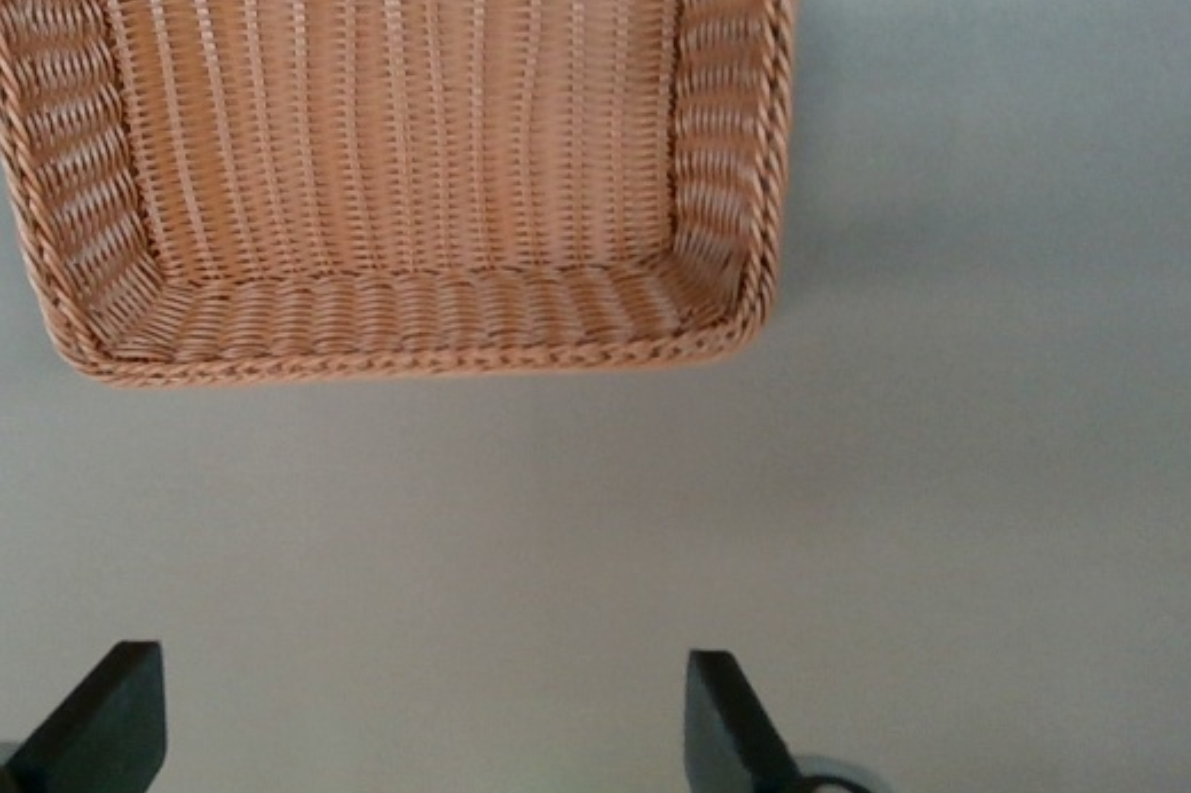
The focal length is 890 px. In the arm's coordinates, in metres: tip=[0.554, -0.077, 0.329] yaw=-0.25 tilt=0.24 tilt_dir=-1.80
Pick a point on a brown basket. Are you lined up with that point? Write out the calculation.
Brown basket: at (406, 356)
Going straight down, the gripper lands at: (458, 290)
Offset right in the picture: about -0.024 m
Offset up in the picture: about -0.023 m
Picture right, in the arm's axes = (cos(yaw), sin(yaw)) = (cos(-0.25), sin(-0.25)) = (0.969, -0.247)
Picture up, in the arm's axes = (-sin(yaw), cos(yaw)) = (0.247, 0.969)
Move = offset right * picture right + offset up * picture up = -0.024 * (0.969, -0.247) + (-0.023) * (0.247, 0.969) = (-0.029, -0.016) m
Goal = tip + move = (0.554, -0.077) + (-0.029, -0.016) = (0.525, -0.093) m
Distance to move = sqrt((-0.029)^2 + (-0.016)^2) = 0.033 m
Lined up (within 0.02 m)? 0.033 >= 0.02, so no
